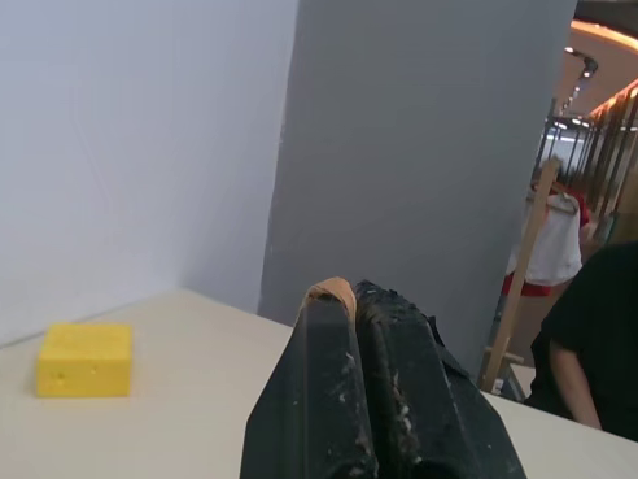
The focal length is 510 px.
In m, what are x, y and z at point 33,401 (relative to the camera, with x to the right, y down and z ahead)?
(-0.298, 0.169, 0.522)

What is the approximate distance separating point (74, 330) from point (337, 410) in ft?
1.998

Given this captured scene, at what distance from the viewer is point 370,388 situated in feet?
0.230

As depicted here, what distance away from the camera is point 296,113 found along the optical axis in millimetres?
1015

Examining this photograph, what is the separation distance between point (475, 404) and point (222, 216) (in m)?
0.886

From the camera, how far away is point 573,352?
1.039 meters

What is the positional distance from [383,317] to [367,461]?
0.090ft

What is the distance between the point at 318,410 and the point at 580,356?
1.123 meters

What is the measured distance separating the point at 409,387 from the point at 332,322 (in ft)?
0.057

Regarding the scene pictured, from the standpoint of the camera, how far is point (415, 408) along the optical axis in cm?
6.2

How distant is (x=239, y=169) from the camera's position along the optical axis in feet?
3.081

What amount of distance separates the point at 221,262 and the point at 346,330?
35.58 inches

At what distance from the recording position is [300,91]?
1.006m

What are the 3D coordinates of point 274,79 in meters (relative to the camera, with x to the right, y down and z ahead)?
(-0.082, -0.293, 0.965)

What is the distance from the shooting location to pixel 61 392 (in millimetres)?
536

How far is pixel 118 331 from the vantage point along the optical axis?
0.604 metres

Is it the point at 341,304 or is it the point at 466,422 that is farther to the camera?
the point at 341,304

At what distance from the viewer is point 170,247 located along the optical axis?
83.7 cm

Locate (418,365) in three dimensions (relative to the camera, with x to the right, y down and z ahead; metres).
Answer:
(0.013, 0.017, 0.069)
